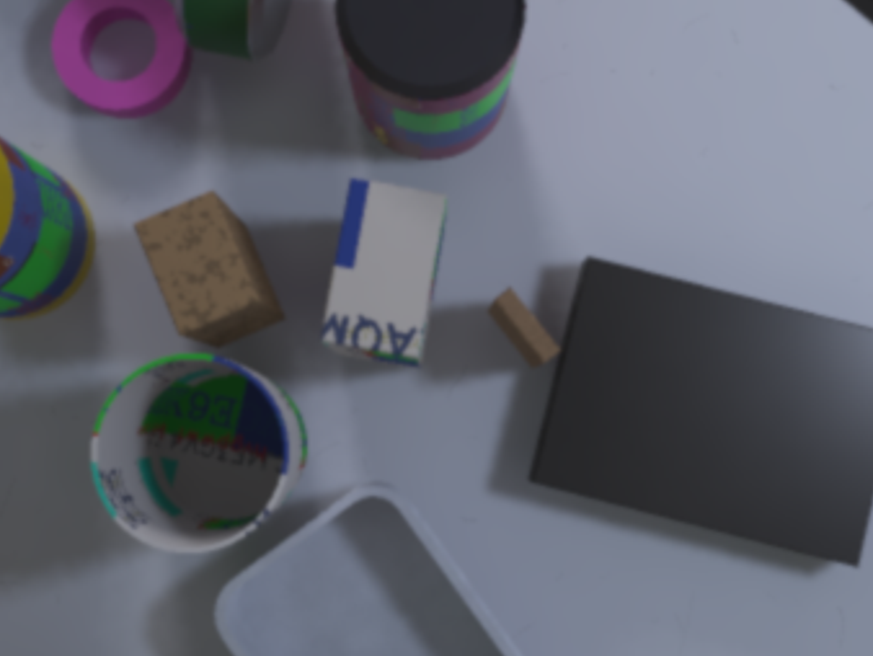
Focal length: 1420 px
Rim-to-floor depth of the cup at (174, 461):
101 mm
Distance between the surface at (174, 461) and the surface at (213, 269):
119 mm
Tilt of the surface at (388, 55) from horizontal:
1 degree
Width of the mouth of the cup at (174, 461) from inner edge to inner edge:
65 mm
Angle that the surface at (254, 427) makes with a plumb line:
90 degrees
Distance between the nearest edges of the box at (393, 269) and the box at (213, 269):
25 mm
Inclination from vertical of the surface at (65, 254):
0 degrees
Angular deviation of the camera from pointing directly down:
4 degrees
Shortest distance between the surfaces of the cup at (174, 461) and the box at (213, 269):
7 mm
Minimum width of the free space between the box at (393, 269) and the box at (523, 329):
24 mm
